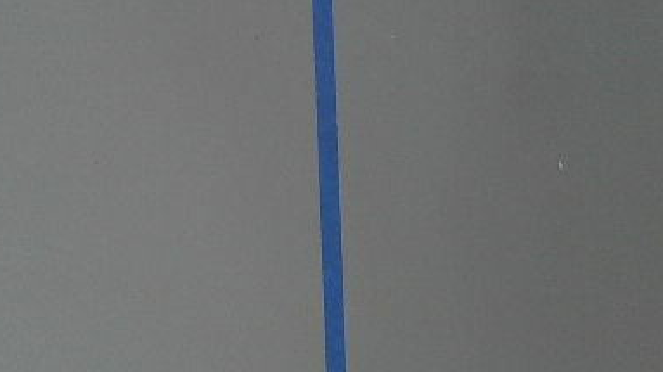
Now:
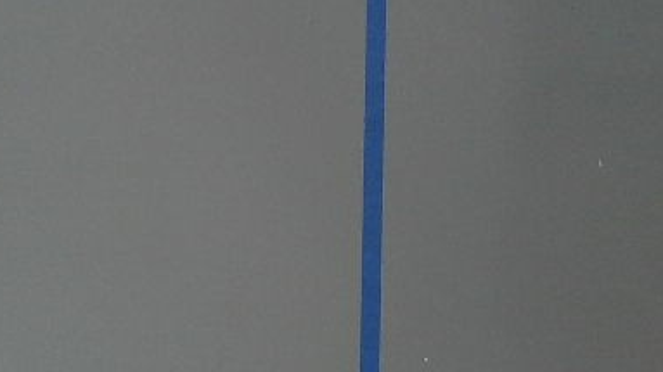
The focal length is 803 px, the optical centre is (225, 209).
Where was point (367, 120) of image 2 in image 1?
[320, 133]
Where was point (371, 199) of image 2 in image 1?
[328, 214]
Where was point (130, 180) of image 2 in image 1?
[82, 209]
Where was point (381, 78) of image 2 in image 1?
[332, 90]
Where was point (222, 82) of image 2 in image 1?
[169, 103]
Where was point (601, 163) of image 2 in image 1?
[562, 164]
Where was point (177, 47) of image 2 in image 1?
[121, 70]
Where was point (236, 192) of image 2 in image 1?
[190, 215]
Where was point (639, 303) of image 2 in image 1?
[608, 305]
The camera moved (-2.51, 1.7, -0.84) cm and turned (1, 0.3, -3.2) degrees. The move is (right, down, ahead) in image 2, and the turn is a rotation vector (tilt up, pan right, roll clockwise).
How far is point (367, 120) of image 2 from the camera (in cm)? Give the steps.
Same point in image 1: (320, 133)
Lens distortion: small
Without the rotation = (320, 133) rotated by (-1, -0.3, 3.2) degrees = (319, 152)
Shift in x = 319 − 367 = -48 px
Pixels from centre = 319 − 225 = 94 px
Depth = (focal length × move right − pixels from centre × move ahead) ÷ shift = (803 × (-2.51) − 94 × (-0.84)) ÷ (-48) = (-2015.53 − (-78.96)) ÷ (-48) = -1936.57 ÷ (-48) = 40.3 cm
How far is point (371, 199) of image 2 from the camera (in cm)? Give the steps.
Same point in image 1: (328, 214)
Lens distortion: small
Without the rotation = (328, 214) rotated by (-1, -0.3, 3.2) degrees = (323, 234)
Shift in x = 323 − 371 = -48 px
Pixels from centre = 323 − 225 = 98 px
Depth = (focal length × move right − pixels from centre × move ahead) ÷ shift = (803 × (-2.51) − 98 × (-0.84)) ÷ (-48) = (-2015.53 − (-82.32)) ÷ (-48) = -1933.21 ÷ (-48) = 40.3 cm
